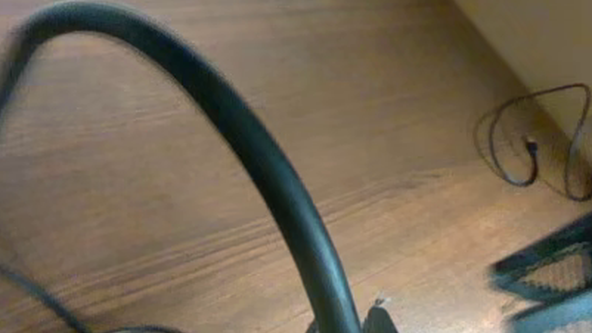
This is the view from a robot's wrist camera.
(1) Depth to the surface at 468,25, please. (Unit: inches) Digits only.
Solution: 36.5
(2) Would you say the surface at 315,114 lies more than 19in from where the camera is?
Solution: Yep
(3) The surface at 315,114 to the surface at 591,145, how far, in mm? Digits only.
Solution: 541
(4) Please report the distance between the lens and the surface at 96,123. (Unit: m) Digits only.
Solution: 0.498
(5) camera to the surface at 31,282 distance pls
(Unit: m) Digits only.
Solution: 0.400
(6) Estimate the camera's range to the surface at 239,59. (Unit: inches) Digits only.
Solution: 24.5
